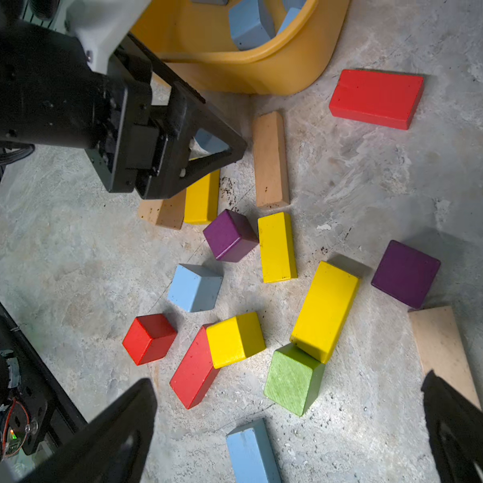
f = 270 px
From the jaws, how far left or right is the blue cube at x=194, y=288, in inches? left: 2.9
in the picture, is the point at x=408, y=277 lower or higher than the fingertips higher
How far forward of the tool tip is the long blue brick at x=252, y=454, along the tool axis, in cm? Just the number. 4.9
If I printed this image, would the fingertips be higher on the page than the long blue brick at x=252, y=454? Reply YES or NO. YES
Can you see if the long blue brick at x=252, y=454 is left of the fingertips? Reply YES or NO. YES
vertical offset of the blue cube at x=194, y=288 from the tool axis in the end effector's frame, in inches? down: 1.8
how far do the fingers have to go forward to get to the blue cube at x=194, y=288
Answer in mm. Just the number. 118
